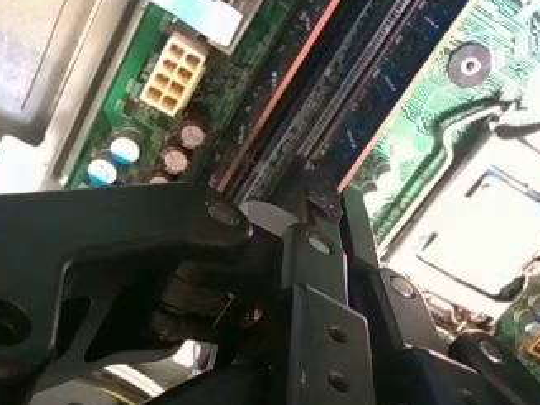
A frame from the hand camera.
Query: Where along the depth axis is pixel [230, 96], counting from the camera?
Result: Around 17.5 cm.
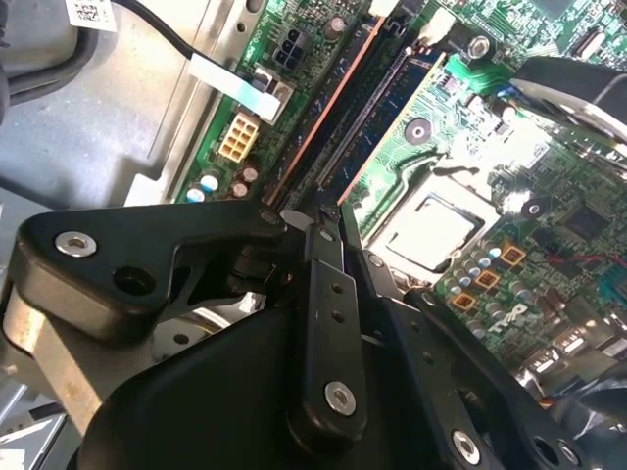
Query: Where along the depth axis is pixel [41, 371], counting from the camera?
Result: Around 7.2 cm.
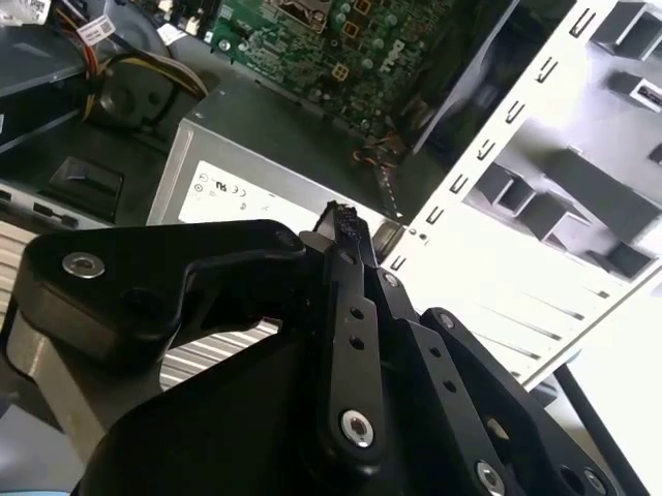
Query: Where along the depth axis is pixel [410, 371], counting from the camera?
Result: Around 8.7 cm.
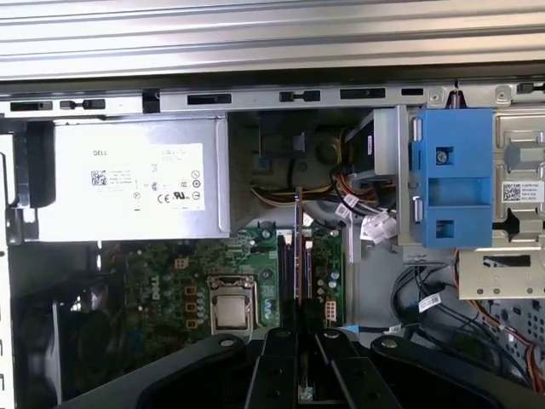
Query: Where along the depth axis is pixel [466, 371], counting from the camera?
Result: Around 9.1 cm.
